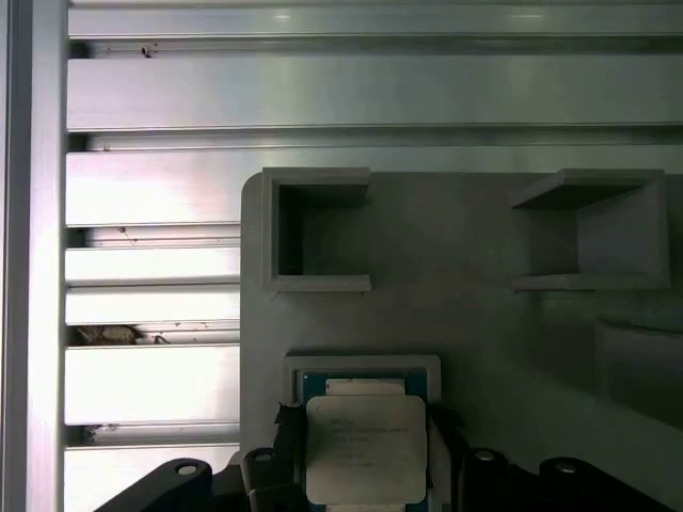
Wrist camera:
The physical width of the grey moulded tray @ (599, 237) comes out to 4.6 centimeters.
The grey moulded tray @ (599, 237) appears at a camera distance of 15.4 centimeters.
